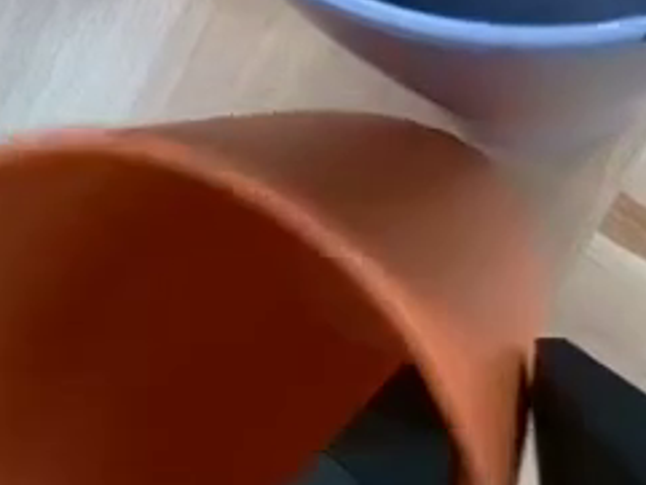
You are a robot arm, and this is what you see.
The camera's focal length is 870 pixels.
Operator: is the point at (x=44, y=253) more distant from the lens than the point at (x=242, y=384)
Write 1 for yes and 0 for no.
Robot: 0
Operator: What distance is the point at (x=124, y=290) from the camera at? Reply in plain English.
Robot: From the viewpoint of this photo, the point at (x=124, y=290) is 13.6 cm away.
Operator: what is distance of the point at (x=400, y=419) to the camera
Reply in plain English.
Robot: Seen from the camera, the point at (x=400, y=419) lies at a depth of 8.1 cm.
Operator: Next, the distance between the point at (x=44, y=253) and the point at (x=400, y=419). Reply in plain English.
Robot: The real-world distance between the point at (x=44, y=253) and the point at (x=400, y=419) is approximately 5.9 cm.
Operator: Quick one: depth of the point at (x=71, y=357)? Reply in plain English.
Robot: The picture puts the point at (x=71, y=357) at a depth of 13.1 cm.
Operator: From where this photo was taken, how far away is the point at (x=124, y=352)? Reply in plain English.
Robot: In this image, the depth of the point at (x=124, y=352) is roughly 13.9 cm.
Operator: what depth is the point at (x=427, y=71) at
Reply in plain English.
Robot: From where the picture was taken, the point at (x=427, y=71) is about 7.9 cm away.
